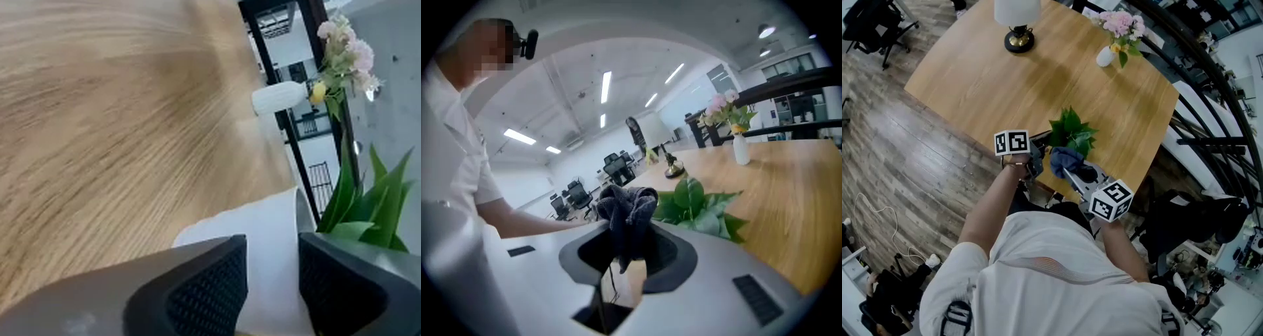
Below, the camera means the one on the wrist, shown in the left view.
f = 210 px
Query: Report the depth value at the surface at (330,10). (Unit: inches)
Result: 126.3 in, roughly.
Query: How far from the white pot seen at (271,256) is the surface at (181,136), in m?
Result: They're about 0.130 m apart.
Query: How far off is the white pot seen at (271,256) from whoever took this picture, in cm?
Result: Depth: 10.4 cm.
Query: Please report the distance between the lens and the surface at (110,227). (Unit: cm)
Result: It's 11.7 cm away.
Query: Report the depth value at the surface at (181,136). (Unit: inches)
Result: Roughly 7.7 in from the viewpoint.
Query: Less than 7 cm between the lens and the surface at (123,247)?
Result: no
